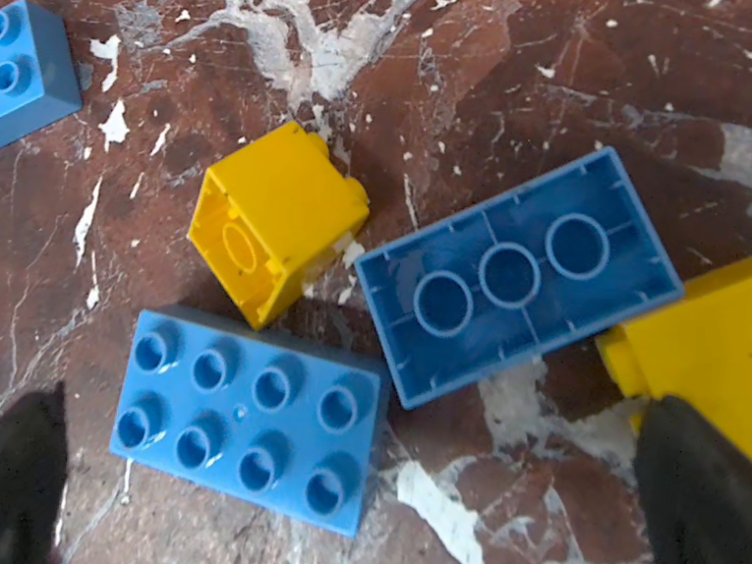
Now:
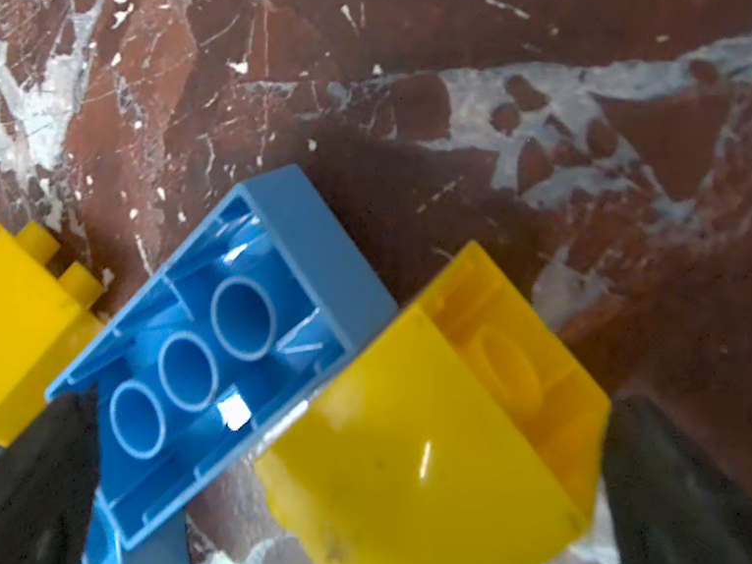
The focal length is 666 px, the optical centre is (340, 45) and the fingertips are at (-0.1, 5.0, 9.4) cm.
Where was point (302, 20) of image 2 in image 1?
[612, 54]
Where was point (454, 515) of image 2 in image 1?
out of view
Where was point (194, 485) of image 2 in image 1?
[482, 370]
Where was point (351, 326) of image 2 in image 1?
[673, 267]
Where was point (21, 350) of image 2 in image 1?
[317, 231]
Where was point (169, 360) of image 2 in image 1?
[491, 263]
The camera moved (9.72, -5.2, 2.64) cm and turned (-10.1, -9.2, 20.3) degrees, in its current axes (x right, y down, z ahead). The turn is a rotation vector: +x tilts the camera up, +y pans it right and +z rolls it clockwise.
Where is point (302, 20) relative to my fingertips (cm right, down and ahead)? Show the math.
In image 1: (612, 54)
Lens distortion: small
Corrected for the turn = (612, 54) rotated by (10.1, 9.2, -20.3) degrees = (717, -193)
Shift in x = 717 - 302 = 415 px
Pixels from centre = 717 - 340 = 377 px
Depth = (focal length × move right - pixels from centre × move ahead) / shift = (666 × 9.72 - 377 × 2.64) / 415 = (6473.52 - 995.28) / 415 = 5478.24 / 415 = 13.2 cm
Right of the camera = (x - centre x) × depth / focal length = (302 - 340) × 13.2 / 666 = -0.8 cm
Down from the camera = (y - centre y) × depth / focal length = (20 - 45) × 13.2 / 666 = -0.5 cm
Offset = (right, down, depth) - fingertips = (-0.8, -0.5, 13.2) - (-0.1, 5.0, 9.4) = (-0.7, -5.5, 3.8) cm
Would closing now pinch that exact spot? no
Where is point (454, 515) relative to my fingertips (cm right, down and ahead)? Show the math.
In image 1: out of view, so can't triangulate
Depth by eye ≈ 8.4 cm
Right of the camera ≈ 1.5 cm
Down from the camera ≈ 5.6 cm
Offset = (right, down, depth) - fingertips = (1.5, 5.6, 8.4) - (-0.1, 5.0, 9.4) = (1.6, 0.6, -1.0) cm
Would closing now pinch that exact spot? yes
